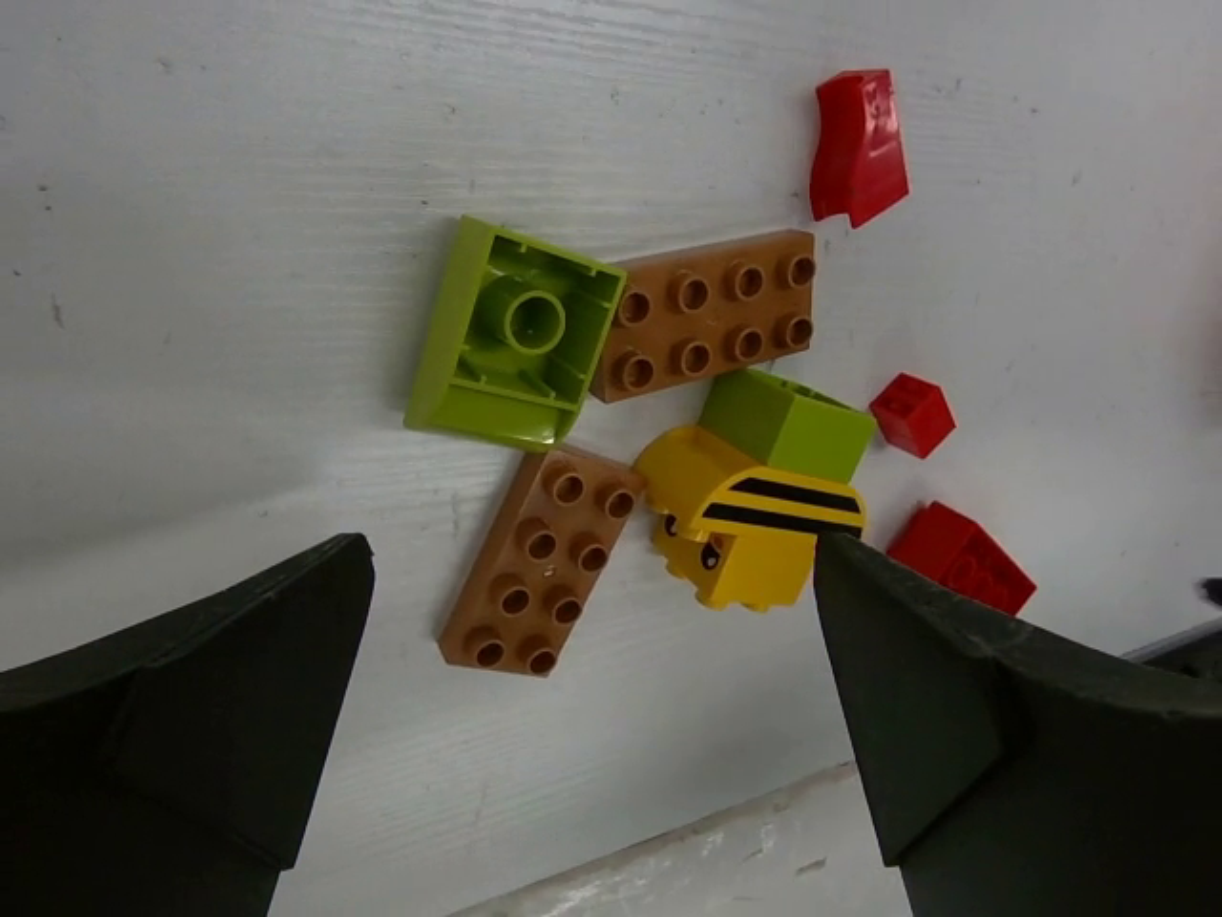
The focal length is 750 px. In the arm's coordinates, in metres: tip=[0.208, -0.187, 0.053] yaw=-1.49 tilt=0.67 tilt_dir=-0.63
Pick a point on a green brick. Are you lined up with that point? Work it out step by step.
Green brick: pixel (524, 310)
Where the gripper would land, going straight down: (517, 479)
Gap right in the picture ≈ 0.000 m
Gap up in the picture ≈ 0.043 m
Picture right, in the arm's axes = (cos(yaw), sin(yaw)) = (cos(-1.49), sin(-1.49)) = (0.081, -0.997)
Picture up, in the arm's axes = (-sin(yaw), cos(yaw)) = (0.997, 0.081)
Move = gap right · picture right + gap up · picture up = 0.000 · (0.081, -0.997) + 0.043 · (0.997, 0.081) = (0.043, 0.003) m
Target = tip + move = (0.208, -0.187) + (0.043, 0.003) = (0.251, -0.184) m
Distance to move = √(0.043² + 0.003²) = 0.043 m
Lined up (within 0.02 m)? 0.043 ≥ 0.02, so no
